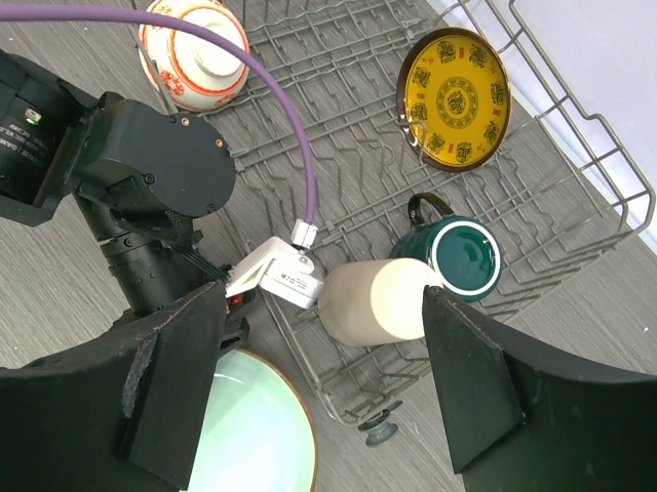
(1) If a vertical line through the gripper splits the frame and I delete the piece lacking the dark teal mug near (457, 246), is it the right or left piece that gets deleted?
[A] left
[B] right
Solution: [A]
(2) If the wrist turned the camera toward the dark teal mug near (457, 246), would it be turning right or left?
[A] right
[B] left
Solution: [A]
(3) Swinging the camera right or left: which one points it more at the small yellow plate near (453, 84)?
[A] left
[B] right
Solution: [B]
